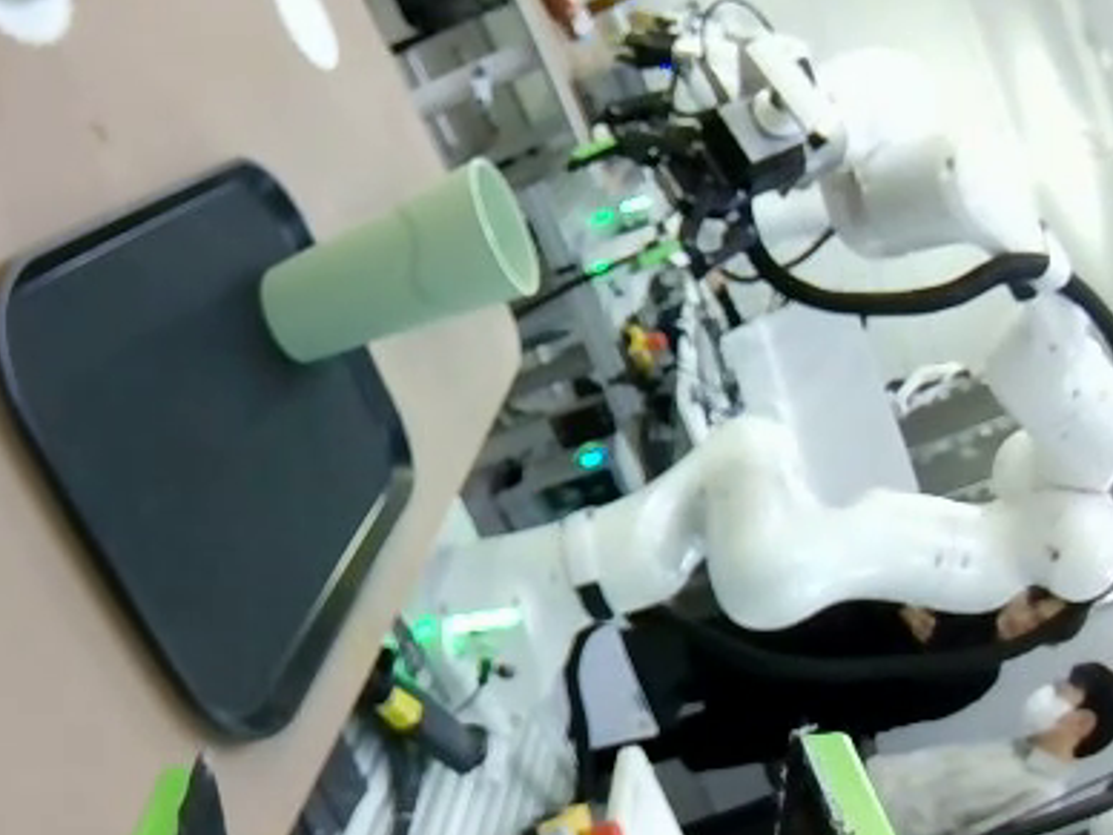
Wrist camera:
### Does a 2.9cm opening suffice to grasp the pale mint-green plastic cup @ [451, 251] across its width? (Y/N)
N

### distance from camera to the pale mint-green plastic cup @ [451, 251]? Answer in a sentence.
The camera sees the pale mint-green plastic cup @ [451, 251] at a depth of 59.3cm.

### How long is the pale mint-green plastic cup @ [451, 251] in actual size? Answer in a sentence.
Tip to tip, the pale mint-green plastic cup @ [451, 251] measures about 17.7cm.

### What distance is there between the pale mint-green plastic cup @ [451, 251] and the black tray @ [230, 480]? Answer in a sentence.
The real-world distance between the pale mint-green plastic cup @ [451, 251] and the black tray @ [230, 480] is approximately 17.9cm.

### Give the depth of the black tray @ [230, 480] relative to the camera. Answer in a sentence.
From where the picture was taken, the black tray @ [230, 480] is about 56.4cm away.

